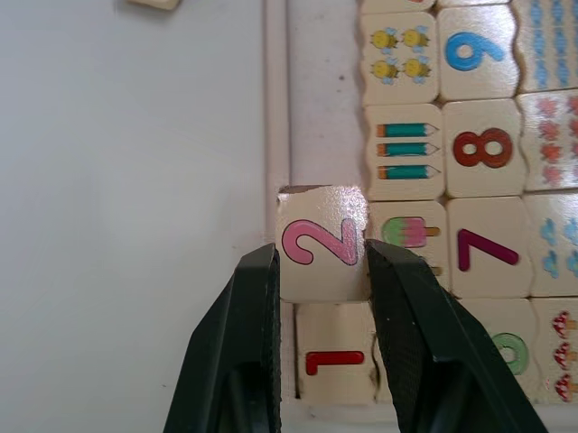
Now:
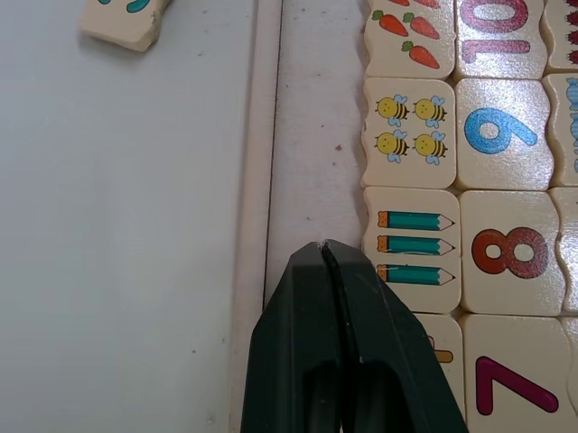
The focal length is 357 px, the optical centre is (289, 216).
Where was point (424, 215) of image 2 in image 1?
[413, 124]
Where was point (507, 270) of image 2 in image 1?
[480, 162]
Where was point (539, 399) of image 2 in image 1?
[504, 256]
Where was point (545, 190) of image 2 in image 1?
[511, 97]
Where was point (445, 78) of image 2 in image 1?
[428, 10]
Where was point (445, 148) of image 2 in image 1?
[429, 69]
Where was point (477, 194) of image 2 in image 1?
[455, 104]
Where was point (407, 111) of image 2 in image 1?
[397, 41]
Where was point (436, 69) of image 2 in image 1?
[420, 2]
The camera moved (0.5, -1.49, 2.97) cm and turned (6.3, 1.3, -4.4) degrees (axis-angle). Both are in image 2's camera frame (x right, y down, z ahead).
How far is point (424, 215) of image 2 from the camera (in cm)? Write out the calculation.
Match in image 1: (413, 124)
Lens distortion: small
Without the rotation = (413, 124) rotated by (-6.3, -1.3, 4.4) degrees = (407, 174)
Shift in y = 174 - 215 = -41 px
Pixels from centre = 174 - 216 = -42 px
Depth = (focal length · move down - pixels from centre · move ahead) / shift = (357 · (-1.49) - (-42) · 2.97) / (-41) = (-531.93 - (-124.74)) / (-41) = -407.19 / (-41) = 9.9 cm
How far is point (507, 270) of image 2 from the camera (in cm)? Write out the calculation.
Match in image 1: (480, 162)
Lens distortion: small
Without the rotation = (480, 162) rotated by (-6.3, -1.3, 4.4) degrees = (470, 216)
Shift in y = 216 - 270 = -54 px
Pixels from centre = 216 - 216 = 0 px
Depth = (focal length · move down - pixels from centre · move ahead) / shift = (357 · (-1.49) - 0 · 2.97) / (-54) = (-531.93 - 0) / (-54) = -531.93 / (-54) = 9.9 cm
